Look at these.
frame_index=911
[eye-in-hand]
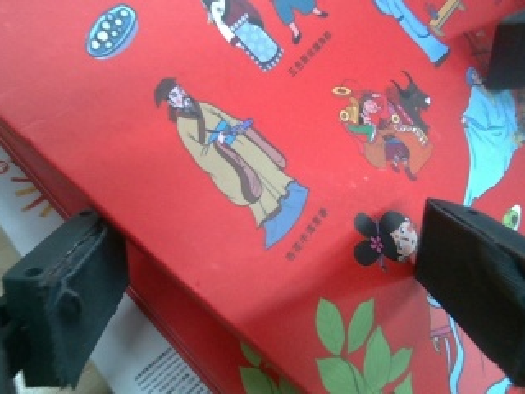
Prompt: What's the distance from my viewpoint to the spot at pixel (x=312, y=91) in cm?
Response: The spot at pixel (x=312, y=91) is at a depth of 10.0 cm.

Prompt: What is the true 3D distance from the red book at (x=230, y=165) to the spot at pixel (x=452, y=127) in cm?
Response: Going straight from the red book at (x=230, y=165) to the spot at pixel (x=452, y=127) covers 8.5 cm.

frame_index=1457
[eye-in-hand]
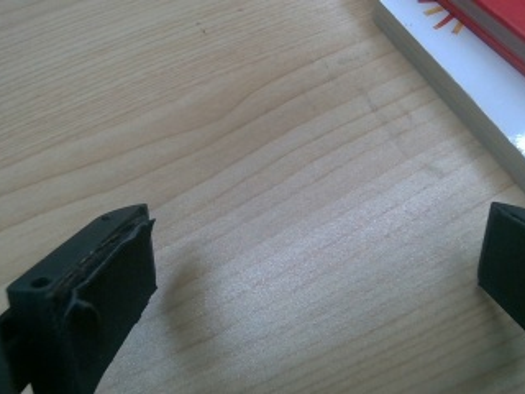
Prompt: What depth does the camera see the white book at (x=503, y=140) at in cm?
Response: Seen from the camera, the white book at (x=503, y=140) lies at a depth of 10.4 cm.

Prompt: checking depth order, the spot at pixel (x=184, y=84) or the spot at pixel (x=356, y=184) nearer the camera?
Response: Comparing how far the spot at pixel (x=184, y=84) and the spot at pixel (x=356, y=184) are from the camera, the nearer is the spot at pixel (x=356, y=184).

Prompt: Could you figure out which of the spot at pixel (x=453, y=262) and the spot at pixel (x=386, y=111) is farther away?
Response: For the spot at pixel (x=453, y=262) versus the spot at pixel (x=386, y=111), the deeper object is the spot at pixel (x=386, y=111).

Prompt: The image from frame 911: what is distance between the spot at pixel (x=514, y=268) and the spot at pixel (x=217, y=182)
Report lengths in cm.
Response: The estimated distance from the spot at pixel (x=217, y=182) to the spot at pixel (x=514, y=268) is 6.0 cm.

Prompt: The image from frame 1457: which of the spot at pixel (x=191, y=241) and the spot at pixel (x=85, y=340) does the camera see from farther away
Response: Comparing how far the spot at pixel (x=191, y=241) and the spot at pixel (x=85, y=340) are from the camera, the farther is the spot at pixel (x=191, y=241).

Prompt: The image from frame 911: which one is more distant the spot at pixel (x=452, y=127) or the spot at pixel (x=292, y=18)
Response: Ranking the spot at pixel (x=452, y=127) and the spot at pixel (x=292, y=18) by depth, the farther comes out as the spot at pixel (x=452, y=127).

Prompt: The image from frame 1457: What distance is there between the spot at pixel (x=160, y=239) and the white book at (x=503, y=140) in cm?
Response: Measured in 3D, the distance from the spot at pixel (x=160, y=239) to the white book at (x=503, y=140) is 11.1 cm.

